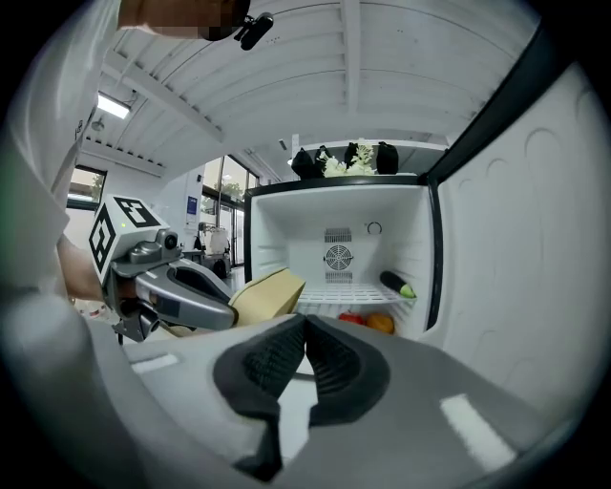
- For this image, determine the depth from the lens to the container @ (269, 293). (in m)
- 0.162 metres
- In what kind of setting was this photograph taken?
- It was taken indoors, in a room with a white ceiling and large windows.
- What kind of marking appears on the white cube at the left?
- Black-and-white square fiducial markers
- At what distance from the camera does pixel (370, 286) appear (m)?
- 0.404 metres
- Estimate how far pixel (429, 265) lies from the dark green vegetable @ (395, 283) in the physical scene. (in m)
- 0.120 metres
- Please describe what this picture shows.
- A fisheye view past dark gripper jaws shows an open refrigerator with a few items of produce inside, while another hand-held gripper at the left is beside a pale yellow box.
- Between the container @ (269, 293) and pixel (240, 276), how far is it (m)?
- 3.748 metres
